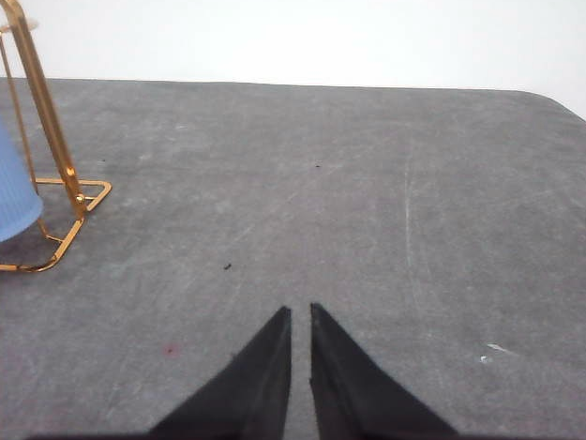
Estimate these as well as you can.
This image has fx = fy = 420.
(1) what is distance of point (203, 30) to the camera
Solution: roughly 64.0 cm
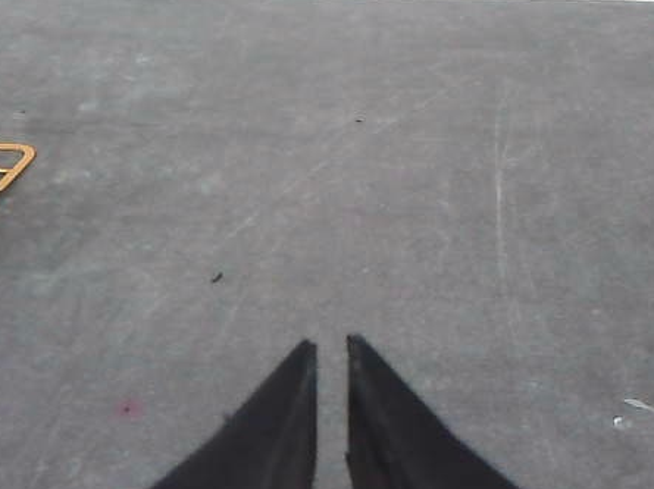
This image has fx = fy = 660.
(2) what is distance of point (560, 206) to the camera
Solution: roughly 37.0 cm
